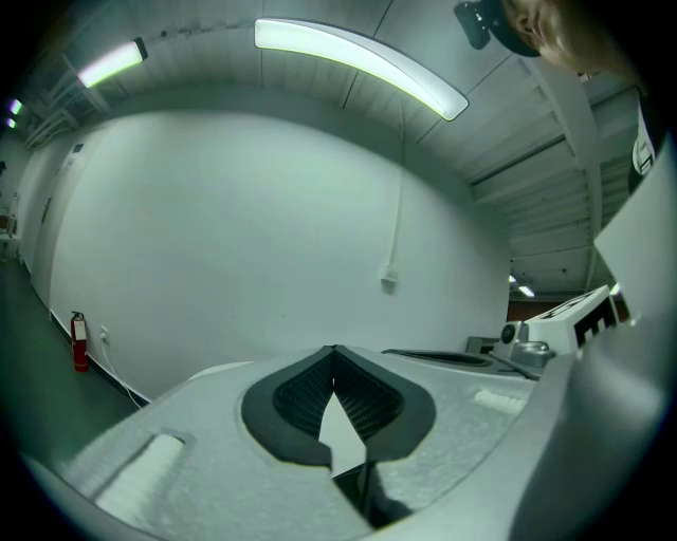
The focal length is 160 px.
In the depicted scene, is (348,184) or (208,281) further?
(348,184)

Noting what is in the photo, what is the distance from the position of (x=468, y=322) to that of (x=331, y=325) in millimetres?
1199

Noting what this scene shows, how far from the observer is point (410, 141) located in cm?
112.4

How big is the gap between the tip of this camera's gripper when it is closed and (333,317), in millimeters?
724

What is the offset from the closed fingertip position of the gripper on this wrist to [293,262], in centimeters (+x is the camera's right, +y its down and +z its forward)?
(-23.3, -8.0, 66.8)

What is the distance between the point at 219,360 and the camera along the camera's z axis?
0.62 metres

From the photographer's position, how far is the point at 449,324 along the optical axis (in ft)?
3.39

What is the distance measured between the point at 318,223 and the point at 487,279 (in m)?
1.68

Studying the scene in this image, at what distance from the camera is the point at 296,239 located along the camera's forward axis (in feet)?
2.60

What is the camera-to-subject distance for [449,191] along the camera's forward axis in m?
1.19

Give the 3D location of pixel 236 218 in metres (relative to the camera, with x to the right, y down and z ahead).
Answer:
(-0.523, -0.255, 0.718)

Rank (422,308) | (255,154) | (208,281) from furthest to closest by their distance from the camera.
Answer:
(422,308), (255,154), (208,281)

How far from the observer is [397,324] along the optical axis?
2.961 ft

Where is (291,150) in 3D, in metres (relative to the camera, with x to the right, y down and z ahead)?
(-0.289, -0.722, 0.829)

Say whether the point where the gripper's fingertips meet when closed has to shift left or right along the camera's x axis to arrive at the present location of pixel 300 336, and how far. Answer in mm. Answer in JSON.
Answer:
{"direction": "left", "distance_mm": 196}

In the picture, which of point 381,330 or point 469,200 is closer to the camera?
point 381,330

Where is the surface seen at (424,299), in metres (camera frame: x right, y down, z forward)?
(0.574, 0.213, 0.978)

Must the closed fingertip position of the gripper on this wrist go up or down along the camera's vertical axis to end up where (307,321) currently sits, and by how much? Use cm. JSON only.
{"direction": "down", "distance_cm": 21.7}

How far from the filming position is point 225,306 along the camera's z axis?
0.67 metres

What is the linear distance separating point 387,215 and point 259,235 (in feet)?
2.49

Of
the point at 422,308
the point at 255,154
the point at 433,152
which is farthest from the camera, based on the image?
the point at 433,152

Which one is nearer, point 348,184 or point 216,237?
point 216,237

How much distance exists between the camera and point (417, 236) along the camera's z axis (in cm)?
101.1

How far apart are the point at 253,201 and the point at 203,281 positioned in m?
0.48

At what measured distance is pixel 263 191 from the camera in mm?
767

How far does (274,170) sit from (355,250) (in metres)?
0.66

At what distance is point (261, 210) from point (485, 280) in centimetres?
193.7
